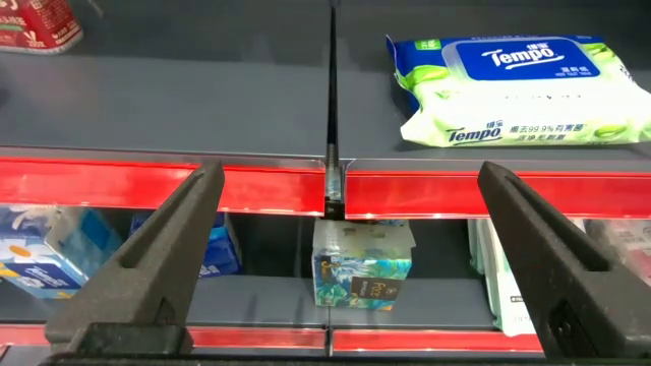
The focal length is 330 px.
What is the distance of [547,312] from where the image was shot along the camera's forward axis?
3.37 inches

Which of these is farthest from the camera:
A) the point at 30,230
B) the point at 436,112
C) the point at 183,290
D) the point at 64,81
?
the point at 30,230

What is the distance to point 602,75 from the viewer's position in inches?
10.01

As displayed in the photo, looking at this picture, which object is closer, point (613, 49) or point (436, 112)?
point (436, 112)

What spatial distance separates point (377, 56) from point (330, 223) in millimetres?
219

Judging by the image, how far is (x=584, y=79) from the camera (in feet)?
0.825

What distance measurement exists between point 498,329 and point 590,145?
433mm

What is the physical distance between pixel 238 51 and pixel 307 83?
0.320 feet

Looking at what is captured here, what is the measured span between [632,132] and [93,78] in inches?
18.37

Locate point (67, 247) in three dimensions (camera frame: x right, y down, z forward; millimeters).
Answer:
(-380, 92, 494)

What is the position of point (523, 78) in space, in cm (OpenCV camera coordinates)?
(14.9, -8.0, 25.4)

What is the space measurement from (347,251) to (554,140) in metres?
0.267

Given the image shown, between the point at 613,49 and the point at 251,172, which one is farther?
the point at 613,49

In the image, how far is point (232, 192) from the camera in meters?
0.258

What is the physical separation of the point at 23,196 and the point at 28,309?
48.7cm

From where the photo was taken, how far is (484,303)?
0.617 metres

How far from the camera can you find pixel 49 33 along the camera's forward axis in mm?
337

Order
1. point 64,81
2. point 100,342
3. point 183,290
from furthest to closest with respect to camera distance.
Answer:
point 64,81 > point 183,290 > point 100,342

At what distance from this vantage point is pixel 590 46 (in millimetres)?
279

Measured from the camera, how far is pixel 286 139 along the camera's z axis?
271 millimetres

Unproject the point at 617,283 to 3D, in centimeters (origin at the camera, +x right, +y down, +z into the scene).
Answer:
(6.4, 2.1, 7.4)

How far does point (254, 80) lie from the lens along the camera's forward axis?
326 mm
